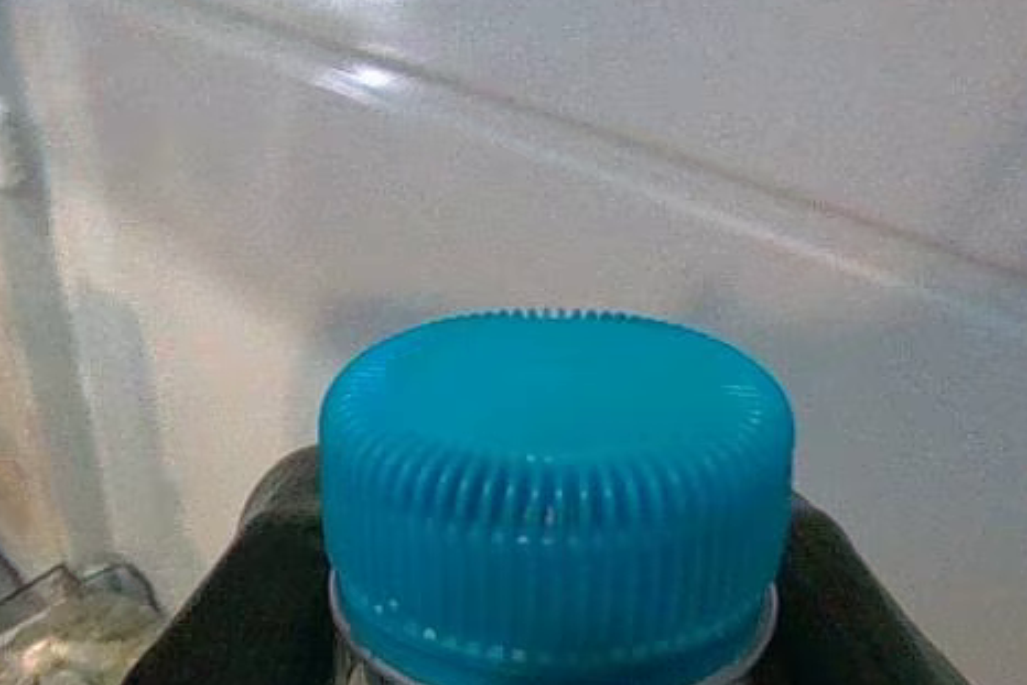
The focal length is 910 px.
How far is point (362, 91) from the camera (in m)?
0.202
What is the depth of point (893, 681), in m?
0.062
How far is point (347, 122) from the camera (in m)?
0.209
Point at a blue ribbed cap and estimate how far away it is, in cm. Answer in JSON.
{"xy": [556, 485], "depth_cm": 5.6}
